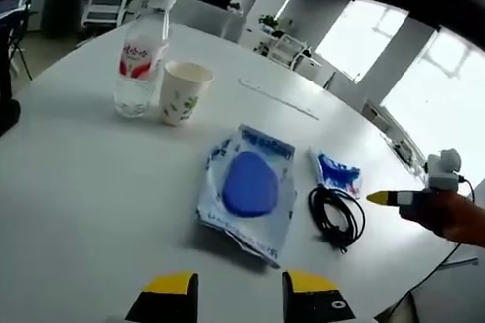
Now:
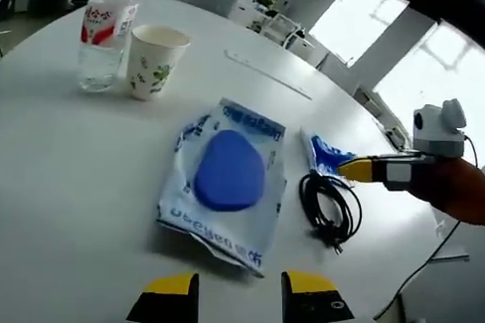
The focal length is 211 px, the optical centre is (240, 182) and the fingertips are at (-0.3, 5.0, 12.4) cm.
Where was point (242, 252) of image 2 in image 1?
[262, 248]
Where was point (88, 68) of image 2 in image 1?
[125, 96]
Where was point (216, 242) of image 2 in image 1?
[243, 238]
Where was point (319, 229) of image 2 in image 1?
[326, 232]
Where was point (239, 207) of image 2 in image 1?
[258, 213]
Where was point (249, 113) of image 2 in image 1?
[264, 137]
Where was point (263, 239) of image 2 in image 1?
[279, 238]
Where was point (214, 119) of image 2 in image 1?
[234, 143]
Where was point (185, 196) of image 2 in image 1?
[216, 203]
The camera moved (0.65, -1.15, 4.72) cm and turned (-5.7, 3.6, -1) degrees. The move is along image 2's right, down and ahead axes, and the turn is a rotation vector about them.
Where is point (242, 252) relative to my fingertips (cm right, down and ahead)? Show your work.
Same point in image 1: (262, 248)
Lens distortion: small
With the camera's turn undone = (262, 248) rotated by (5.7, -3.6, 1) degrees = (247, 226)
Disparity in y = 226 - 252 = -26 px
Pixels from centre = 226 - 182 = 44 px
Depth = (focal length * move down - pixels from centre * move ahead) / disparity = (211 * (-1.15) - 44 * 4.72) / (-26) = (-242.65 - 207.68) / (-26) = -450.33 / (-26) = 17.3 cm
Right of the camera ~ 0.1 cm
Down from the camera ~ 6.0 cm
Offset = (right, down, depth) - fingertips = (0.1, 6.0, 17.3) - (-0.3, 5.0, 12.4) = (0.4, 1.0, 4.9) cm
Between the fingers? no
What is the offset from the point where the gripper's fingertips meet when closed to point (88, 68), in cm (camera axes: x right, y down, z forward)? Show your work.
Same point in image 1: (125, 96)
Lens distortion: too large to triangulate
Estimated depth ~ 15.8 cm
Right of the camera ~ -16.5 cm
Down from the camera ~ -12.4 cm
Offset = (right, down, depth) - fingertips = (-16.5, -12.4, 15.8) - (-0.3, 5.0, 12.4) = (-16.2, -17.4, 3.4) cm
Between the fingers? no
